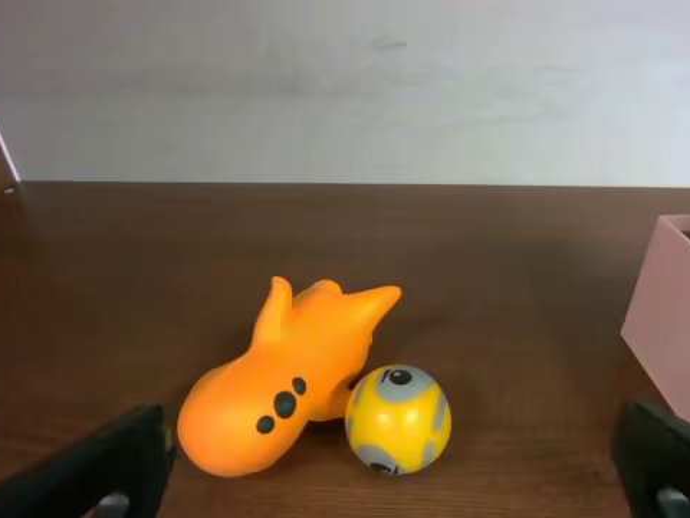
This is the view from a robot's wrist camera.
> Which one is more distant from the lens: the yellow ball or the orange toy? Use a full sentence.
Seen from the camera, of the yellow ball and the orange toy the further one is the orange toy.
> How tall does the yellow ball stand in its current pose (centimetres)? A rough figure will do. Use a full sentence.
As it sits, the yellow ball is 6 cm tall.
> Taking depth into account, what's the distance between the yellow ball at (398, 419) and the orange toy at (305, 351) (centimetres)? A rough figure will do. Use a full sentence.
A string stretched from the yellow ball at (398, 419) to the orange toy at (305, 351) would measure 7 cm.
